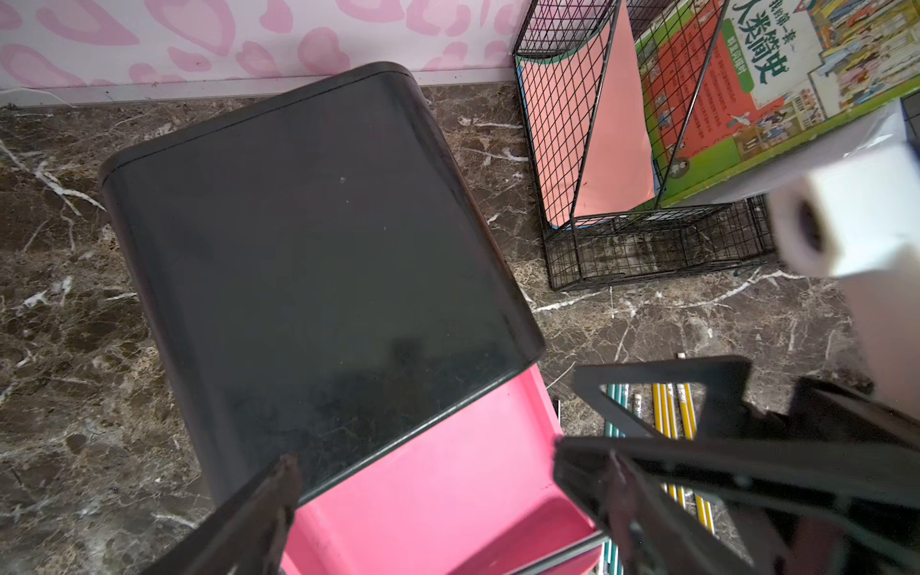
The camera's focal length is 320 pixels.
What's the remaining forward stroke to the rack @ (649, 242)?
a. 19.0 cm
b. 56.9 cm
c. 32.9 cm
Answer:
c
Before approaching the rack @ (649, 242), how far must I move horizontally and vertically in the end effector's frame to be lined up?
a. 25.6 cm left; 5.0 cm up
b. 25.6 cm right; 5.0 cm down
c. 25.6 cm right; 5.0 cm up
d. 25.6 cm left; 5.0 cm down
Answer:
b
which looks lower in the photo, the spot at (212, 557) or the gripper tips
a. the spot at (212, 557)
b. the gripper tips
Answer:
a
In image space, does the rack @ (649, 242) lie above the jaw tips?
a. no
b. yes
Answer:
b
